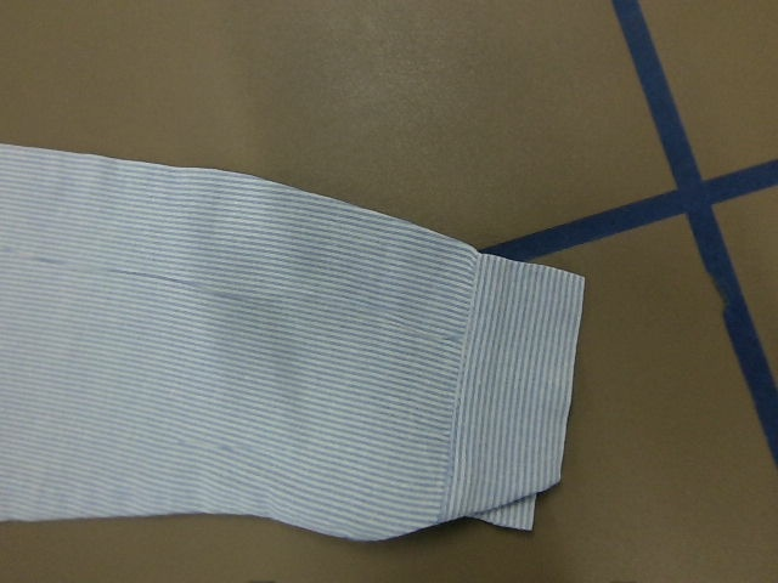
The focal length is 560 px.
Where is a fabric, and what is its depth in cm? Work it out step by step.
Location: (227, 343)
Edge pixels: (275, 519), (293, 188)
Size in the image = √((293 − 275)² + (519 − 188)²) = 331 px
Physical size ≈ 13.8 cm
Depth = focal length × physical size / size in the image = 560 × 13.8 / 331 = 23.3 cm
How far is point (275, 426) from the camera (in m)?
0.230
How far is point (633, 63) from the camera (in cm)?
23.1
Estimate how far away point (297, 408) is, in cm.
23.0
